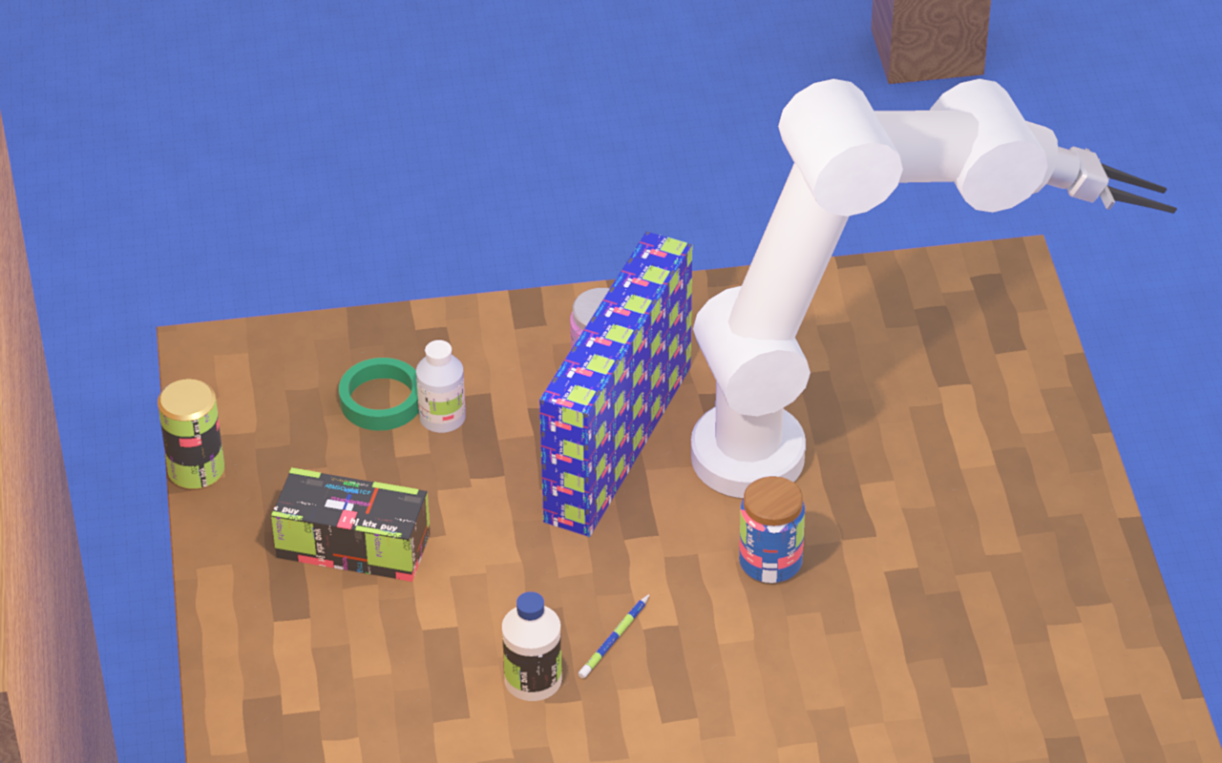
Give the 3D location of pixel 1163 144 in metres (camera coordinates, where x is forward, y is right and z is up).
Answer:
(5.676, 0.944, 0.406)

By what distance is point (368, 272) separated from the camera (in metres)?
5.466

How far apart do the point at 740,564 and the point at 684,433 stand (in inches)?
8.66

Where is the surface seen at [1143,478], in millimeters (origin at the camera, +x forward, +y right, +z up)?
(5127, 822, -150)

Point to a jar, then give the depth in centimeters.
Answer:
(771, 529), 367.2 centimeters

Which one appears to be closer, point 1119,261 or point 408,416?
point 408,416

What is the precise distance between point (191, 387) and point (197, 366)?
0.199m

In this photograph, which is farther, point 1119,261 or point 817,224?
point 1119,261

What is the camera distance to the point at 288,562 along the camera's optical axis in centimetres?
376.6

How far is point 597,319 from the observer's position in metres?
3.750

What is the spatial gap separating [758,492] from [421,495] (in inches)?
14.98

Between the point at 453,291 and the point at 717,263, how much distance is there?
0.437 m

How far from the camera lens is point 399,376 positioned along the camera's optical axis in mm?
3961

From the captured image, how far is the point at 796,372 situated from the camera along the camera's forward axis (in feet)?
12.185

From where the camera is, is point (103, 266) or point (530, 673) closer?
point (530, 673)

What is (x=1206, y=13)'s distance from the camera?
5.924 m

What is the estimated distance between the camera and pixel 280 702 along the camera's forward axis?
3.622 metres

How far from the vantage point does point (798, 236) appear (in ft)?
11.815
